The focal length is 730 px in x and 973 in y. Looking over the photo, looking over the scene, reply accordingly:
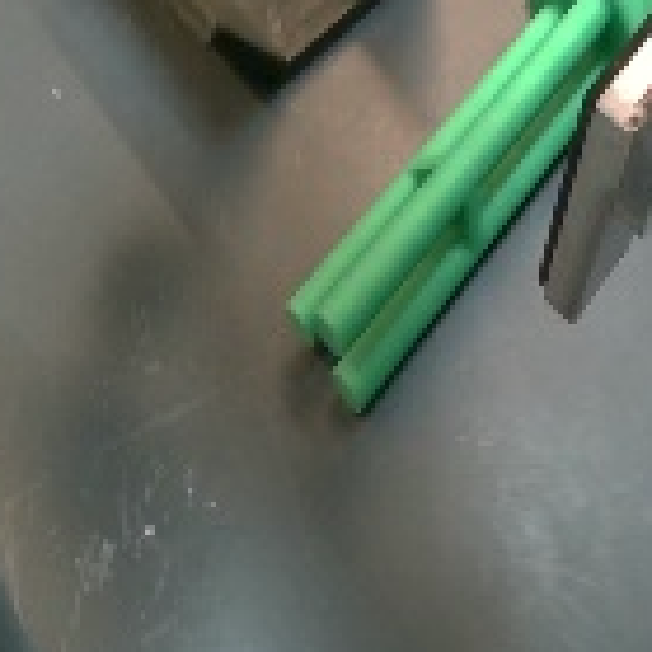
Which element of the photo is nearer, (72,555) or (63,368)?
(72,555)

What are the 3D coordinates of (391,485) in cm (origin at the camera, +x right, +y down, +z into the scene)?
(1.8, 3.3, 20.5)

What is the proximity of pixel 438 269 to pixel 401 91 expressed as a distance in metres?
0.07

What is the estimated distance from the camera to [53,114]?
0.27 meters

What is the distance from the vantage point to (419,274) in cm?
21.5

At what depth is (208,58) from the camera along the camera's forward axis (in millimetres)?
271

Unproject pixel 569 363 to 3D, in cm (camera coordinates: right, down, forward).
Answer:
(7.2, 0.8, 21.5)

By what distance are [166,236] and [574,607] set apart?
148 mm

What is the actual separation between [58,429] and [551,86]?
0.543ft

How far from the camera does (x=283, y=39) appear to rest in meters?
0.26

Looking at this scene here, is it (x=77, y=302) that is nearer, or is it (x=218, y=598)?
(x=218, y=598)

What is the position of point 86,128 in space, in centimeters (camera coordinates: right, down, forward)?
(-8.5, -5.3, 26.2)

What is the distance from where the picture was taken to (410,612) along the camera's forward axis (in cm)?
19.2

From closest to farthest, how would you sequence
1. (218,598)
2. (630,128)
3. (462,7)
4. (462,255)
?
(630,128)
(218,598)
(462,255)
(462,7)

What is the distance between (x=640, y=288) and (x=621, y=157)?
0.439 ft

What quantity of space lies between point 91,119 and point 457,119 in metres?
0.13

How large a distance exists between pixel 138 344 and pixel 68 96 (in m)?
0.09

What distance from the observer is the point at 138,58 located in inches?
10.77

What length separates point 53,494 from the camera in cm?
21.1

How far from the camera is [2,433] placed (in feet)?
0.72

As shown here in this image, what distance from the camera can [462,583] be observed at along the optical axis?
0.19 meters

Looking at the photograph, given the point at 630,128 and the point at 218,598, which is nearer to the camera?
the point at 630,128

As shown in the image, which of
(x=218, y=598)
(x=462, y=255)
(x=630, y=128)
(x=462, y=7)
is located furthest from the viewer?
(x=462, y=7)
